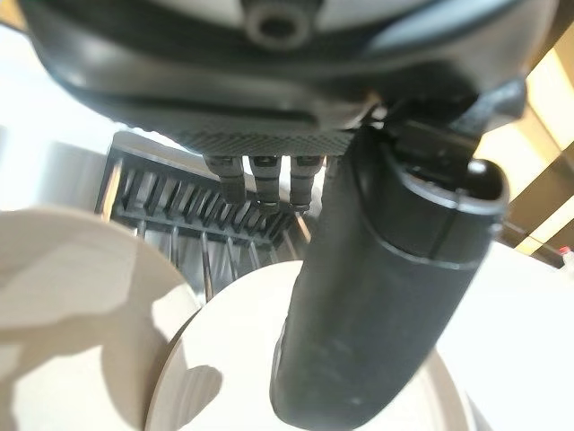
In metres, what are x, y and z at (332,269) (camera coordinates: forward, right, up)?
(0.062, 0.008, -0.010)

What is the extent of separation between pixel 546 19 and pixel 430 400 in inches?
8.51

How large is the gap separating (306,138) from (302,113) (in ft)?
0.061

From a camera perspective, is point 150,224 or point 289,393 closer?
point 289,393

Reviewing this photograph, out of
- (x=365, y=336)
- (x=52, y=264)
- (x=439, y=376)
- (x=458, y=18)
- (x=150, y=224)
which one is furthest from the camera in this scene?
(x=150, y=224)

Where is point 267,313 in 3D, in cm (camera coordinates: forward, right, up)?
(19.1, -2.2, -6.0)

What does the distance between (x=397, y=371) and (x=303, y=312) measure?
1.04 inches

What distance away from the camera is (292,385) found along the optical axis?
0.081 m

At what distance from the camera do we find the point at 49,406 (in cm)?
10.9

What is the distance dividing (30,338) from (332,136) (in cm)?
13.6

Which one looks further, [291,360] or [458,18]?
[291,360]

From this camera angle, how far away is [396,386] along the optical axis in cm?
7.0

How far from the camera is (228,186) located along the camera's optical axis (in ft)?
0.493

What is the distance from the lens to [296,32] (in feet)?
0.135

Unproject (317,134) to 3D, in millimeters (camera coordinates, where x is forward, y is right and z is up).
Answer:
(70, 5, 24)

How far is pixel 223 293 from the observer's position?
0.558 feet

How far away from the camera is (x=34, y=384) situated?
106mm

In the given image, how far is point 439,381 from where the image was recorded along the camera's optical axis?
192 mm

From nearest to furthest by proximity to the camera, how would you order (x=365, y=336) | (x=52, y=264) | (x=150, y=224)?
(x=365, y=336), (x=52, y=264), (x=150, y=224)

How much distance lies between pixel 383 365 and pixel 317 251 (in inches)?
1.22

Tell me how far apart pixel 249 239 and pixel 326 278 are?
0.279 meters

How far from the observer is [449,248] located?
0.162ft

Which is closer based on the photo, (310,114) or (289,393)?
(310,114)
